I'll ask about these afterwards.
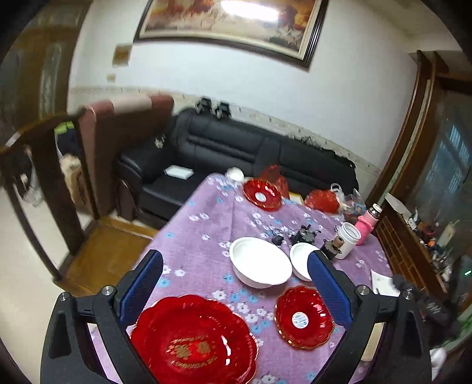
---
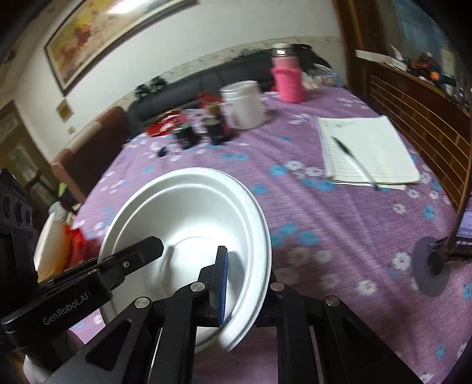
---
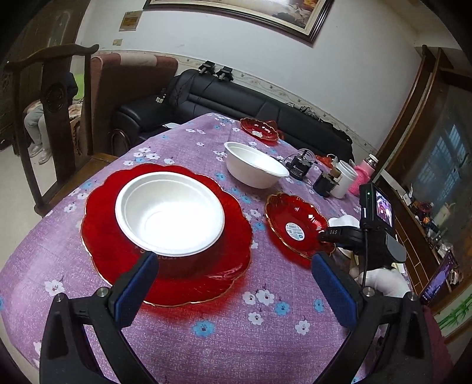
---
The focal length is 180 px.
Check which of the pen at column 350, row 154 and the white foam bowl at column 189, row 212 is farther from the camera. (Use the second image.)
the pen
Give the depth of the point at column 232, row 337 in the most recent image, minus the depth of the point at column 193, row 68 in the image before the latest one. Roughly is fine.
-1.1 metres
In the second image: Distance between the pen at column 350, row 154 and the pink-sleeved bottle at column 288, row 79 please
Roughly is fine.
0.3 metres
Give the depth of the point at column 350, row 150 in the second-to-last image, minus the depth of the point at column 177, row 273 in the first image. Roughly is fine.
-0.1 metres
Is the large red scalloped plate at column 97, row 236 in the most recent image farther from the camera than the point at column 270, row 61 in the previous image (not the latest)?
no
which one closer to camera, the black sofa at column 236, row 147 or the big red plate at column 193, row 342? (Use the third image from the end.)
the big red plate
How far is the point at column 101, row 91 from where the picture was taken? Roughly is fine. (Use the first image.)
1.6 metres
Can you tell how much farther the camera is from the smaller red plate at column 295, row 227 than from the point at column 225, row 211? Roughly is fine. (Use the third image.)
0.1 metres
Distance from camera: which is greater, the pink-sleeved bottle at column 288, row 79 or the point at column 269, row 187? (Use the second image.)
the pink-sleeved bottle at column 288, row 79
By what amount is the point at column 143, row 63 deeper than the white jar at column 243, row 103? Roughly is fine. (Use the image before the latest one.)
0.8 metres
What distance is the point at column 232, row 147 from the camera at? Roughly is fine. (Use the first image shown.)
1.5 metres
